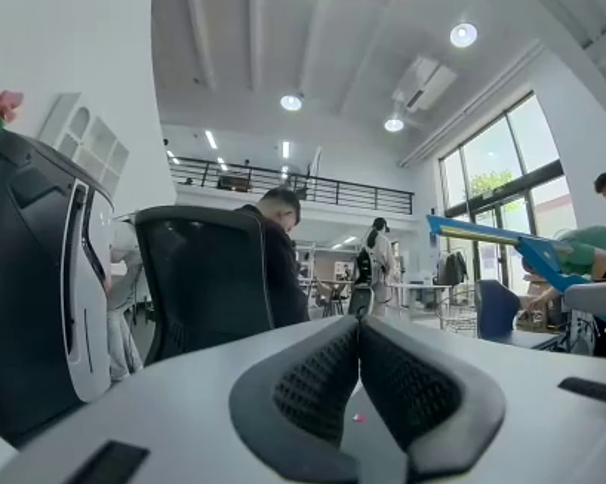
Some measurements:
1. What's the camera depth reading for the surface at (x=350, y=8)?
It's 327 cm away.
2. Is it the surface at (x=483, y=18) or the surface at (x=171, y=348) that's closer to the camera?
The surface at (x=171, y=348) is closest.
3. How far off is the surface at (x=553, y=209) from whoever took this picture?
Roughly 259 cm.
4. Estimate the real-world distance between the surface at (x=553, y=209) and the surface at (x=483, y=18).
approx 451 cm
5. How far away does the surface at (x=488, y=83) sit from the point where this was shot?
That's 322 cm.
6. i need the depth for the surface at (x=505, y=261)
Maybe 378 cm.
